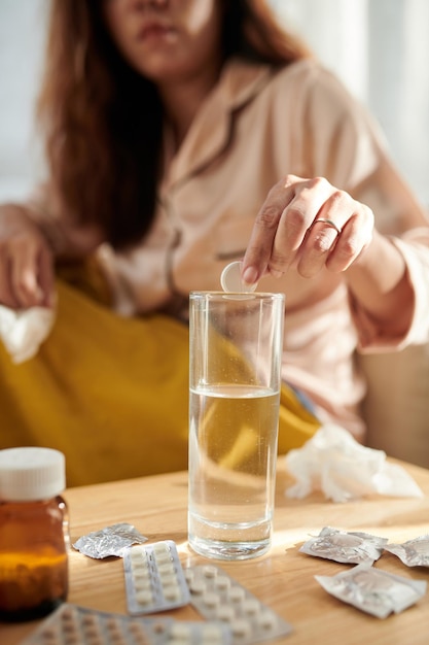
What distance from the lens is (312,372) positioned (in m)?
1.14

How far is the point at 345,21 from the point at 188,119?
1.75ft

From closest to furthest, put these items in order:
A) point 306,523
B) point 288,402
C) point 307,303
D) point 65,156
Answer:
point 306,523
point 288,402
point 307,303
point 65,156

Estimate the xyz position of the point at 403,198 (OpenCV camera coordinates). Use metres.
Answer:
(0.28, -0.18, 1.02)

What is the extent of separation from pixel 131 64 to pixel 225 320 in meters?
0.99

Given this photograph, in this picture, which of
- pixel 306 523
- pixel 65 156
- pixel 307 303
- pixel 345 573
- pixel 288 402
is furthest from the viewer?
pixel 65 156

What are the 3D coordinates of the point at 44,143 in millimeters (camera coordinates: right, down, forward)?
(-356, -374, 1475)

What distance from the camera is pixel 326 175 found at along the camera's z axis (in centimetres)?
111

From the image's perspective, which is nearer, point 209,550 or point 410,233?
point 209,550

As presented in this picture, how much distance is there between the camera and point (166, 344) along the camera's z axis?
109 centimetres

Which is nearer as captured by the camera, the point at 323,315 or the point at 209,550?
the point at 209,550

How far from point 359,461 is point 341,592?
27cm

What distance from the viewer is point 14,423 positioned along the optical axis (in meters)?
1.04

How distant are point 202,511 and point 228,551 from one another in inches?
1.5

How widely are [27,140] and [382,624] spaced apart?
5.83 ft

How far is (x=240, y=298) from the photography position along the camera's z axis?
1.77 feet

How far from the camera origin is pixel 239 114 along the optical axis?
1.23 metres

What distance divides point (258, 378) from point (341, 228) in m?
0.17

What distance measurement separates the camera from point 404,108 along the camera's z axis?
147 cm

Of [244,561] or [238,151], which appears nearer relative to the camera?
[244,561]

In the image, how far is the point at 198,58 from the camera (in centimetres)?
126

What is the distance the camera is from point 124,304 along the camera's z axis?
4.53 ft

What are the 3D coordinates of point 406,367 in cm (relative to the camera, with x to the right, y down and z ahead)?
(30, 7, 111)
